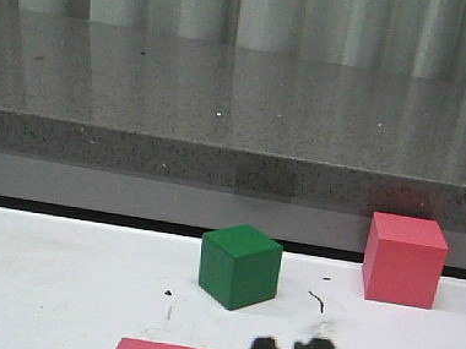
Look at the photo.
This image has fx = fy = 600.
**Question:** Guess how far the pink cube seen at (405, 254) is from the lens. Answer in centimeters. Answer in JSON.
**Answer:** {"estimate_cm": 50.8}

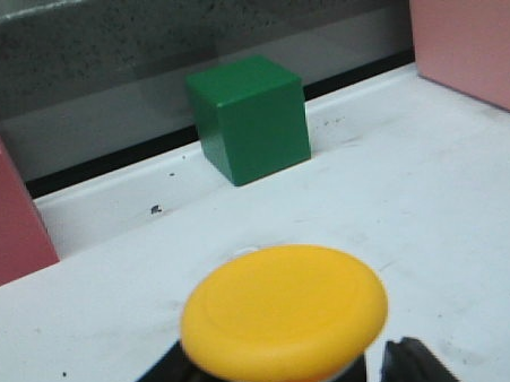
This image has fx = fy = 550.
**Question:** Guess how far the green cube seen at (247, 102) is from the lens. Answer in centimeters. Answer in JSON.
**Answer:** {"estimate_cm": 28.1}

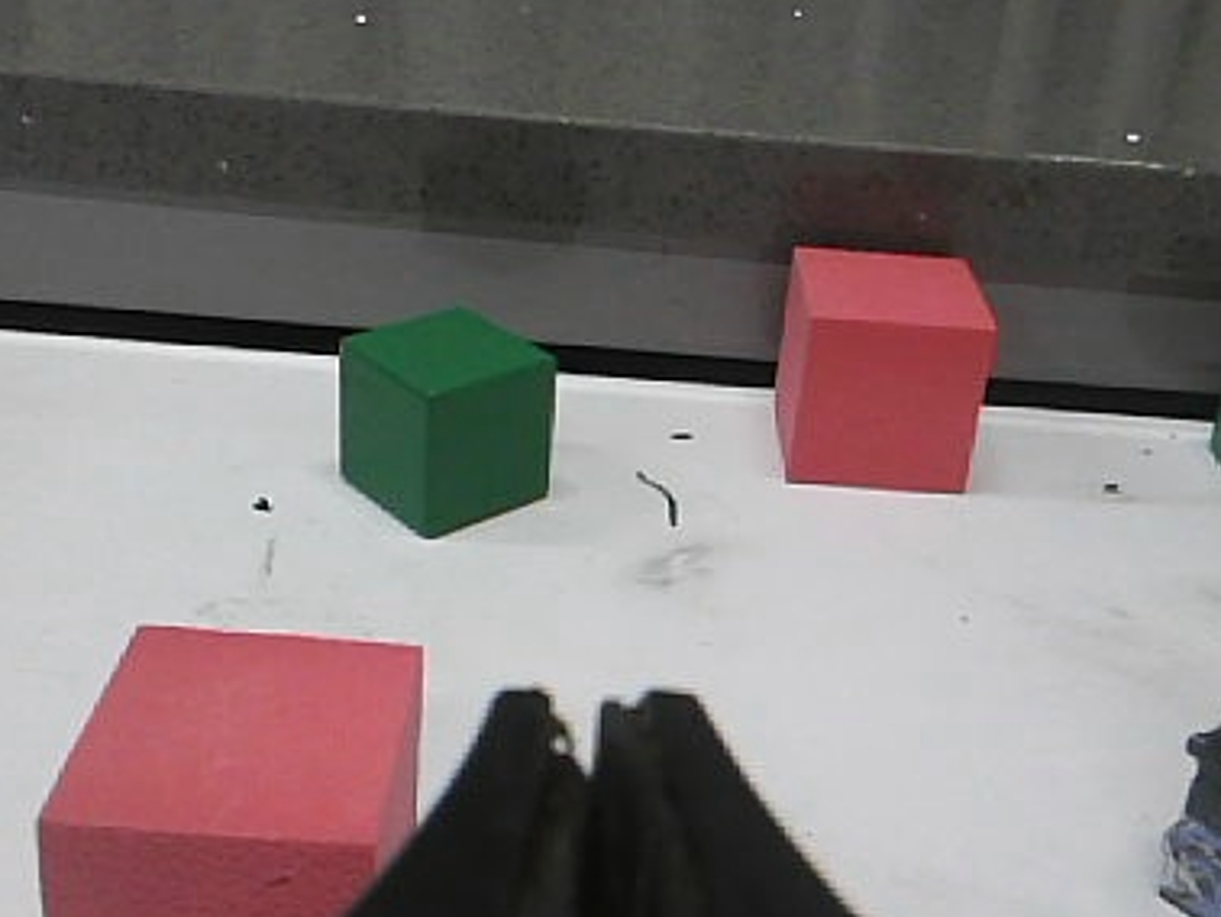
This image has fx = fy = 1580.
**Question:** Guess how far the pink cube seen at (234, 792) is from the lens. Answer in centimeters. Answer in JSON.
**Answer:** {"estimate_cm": 28.0}

